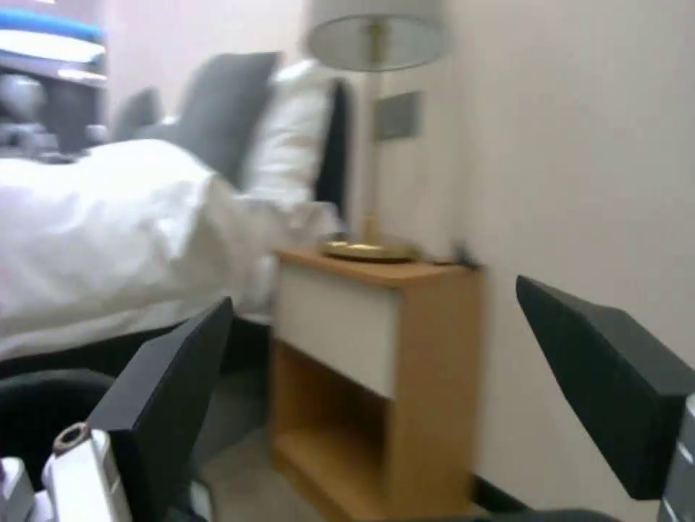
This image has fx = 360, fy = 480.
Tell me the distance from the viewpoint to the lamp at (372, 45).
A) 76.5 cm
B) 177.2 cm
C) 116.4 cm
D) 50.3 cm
A)
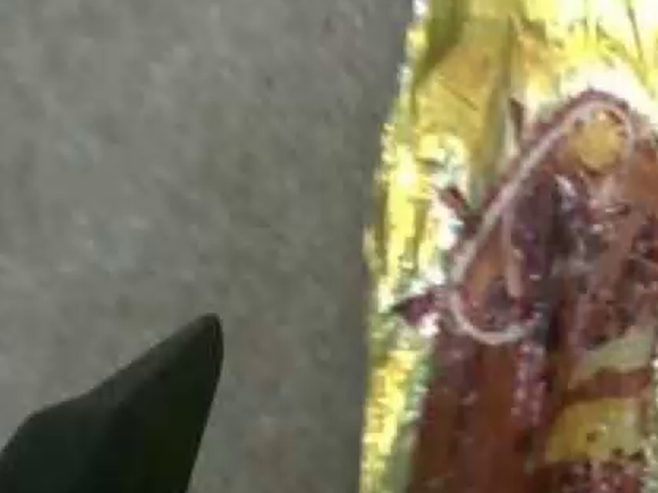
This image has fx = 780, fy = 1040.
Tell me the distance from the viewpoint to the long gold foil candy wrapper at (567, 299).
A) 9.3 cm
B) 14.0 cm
B)
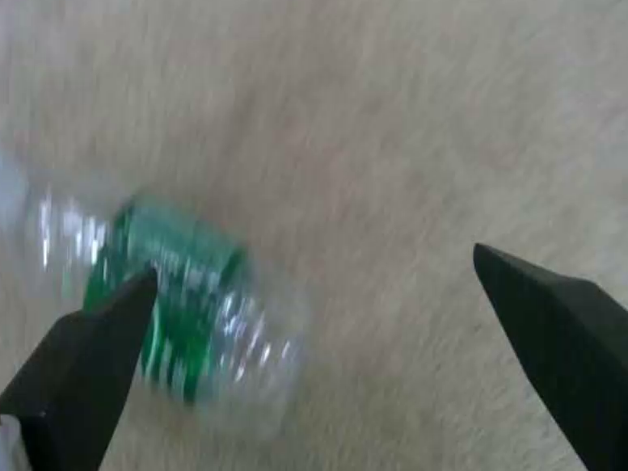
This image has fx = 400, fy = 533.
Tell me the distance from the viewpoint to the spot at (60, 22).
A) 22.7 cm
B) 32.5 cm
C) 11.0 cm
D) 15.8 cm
A)
